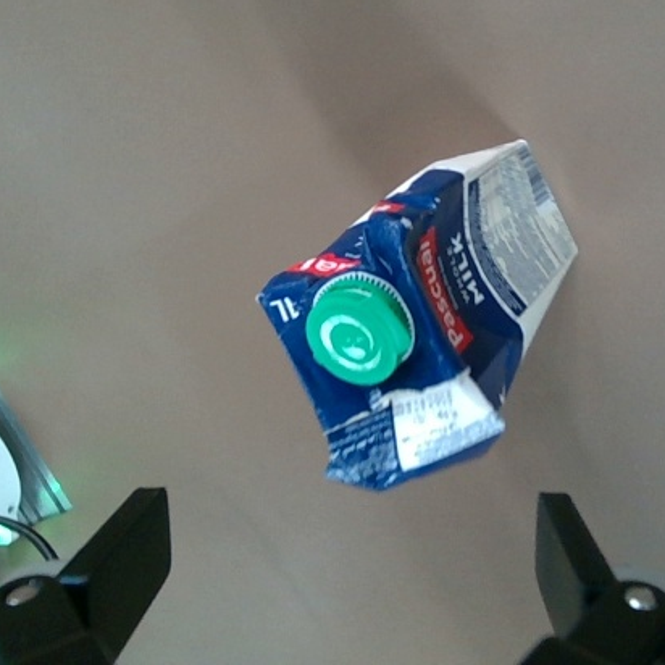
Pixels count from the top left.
From the tips of the fingers, how far is it to the green cap?
[A] 3.5 inches
[B] 1.9 inches

[B] 1.9 inches

